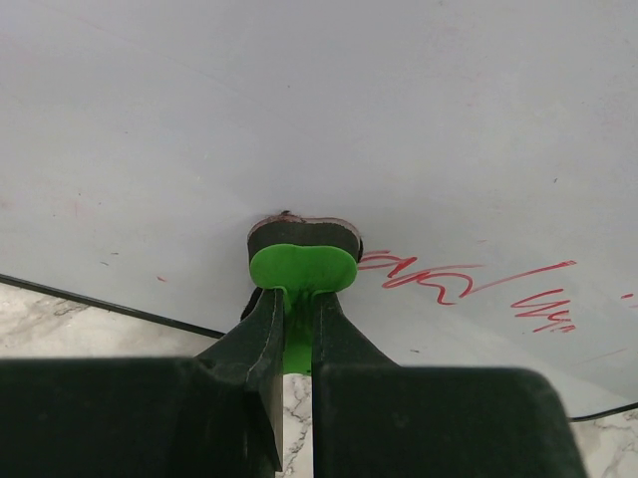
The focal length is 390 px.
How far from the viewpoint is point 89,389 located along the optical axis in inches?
1.27

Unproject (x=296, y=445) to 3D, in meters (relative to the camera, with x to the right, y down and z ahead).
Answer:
(-0.013, 0.109, 0.209)

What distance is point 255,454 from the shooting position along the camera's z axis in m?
0.072

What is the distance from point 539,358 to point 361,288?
10.7 cm

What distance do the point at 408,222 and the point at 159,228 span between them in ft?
0.287

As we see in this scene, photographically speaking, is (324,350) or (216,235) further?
(216,235)

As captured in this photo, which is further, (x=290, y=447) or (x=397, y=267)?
(x=290, y=447)

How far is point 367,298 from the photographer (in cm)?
16.3

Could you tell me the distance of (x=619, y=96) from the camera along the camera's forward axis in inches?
3.85

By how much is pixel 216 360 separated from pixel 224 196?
0.062 meters

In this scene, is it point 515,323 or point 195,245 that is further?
point 515,323

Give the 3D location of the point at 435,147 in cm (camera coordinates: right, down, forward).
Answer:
(3.2, -2.7, 11.0)

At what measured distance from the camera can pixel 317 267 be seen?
0.418ft

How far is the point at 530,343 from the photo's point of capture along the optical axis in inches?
7.20

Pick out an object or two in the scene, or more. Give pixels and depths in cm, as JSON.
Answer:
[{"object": "board", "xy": [319, 119], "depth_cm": 10.5}, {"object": "red lines", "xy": [439, 281], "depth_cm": 15.4}, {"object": "green eraser", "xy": [303, 267], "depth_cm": 12.7}]

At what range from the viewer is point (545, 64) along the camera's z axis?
9.3 cm

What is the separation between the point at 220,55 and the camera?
94mm

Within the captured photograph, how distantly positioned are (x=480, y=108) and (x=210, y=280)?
11.6 centimetres
